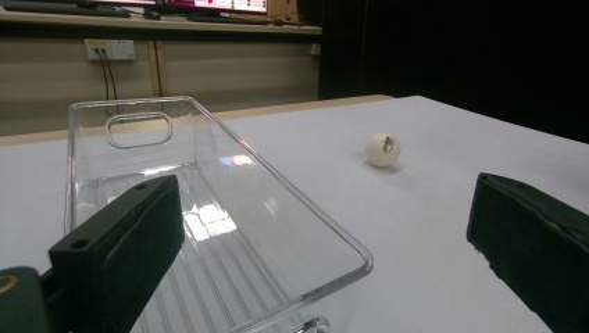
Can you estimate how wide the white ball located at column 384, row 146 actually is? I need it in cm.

3.6cm

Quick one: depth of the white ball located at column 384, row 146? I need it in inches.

13.1in

